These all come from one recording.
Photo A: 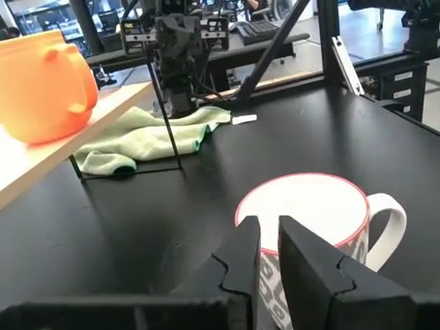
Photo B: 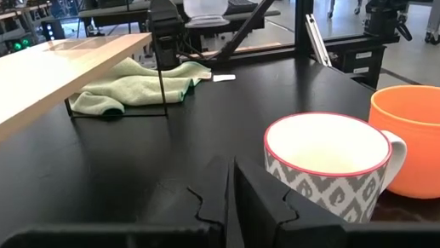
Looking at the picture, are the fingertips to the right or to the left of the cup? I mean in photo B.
Left

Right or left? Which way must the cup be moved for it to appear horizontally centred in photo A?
Left

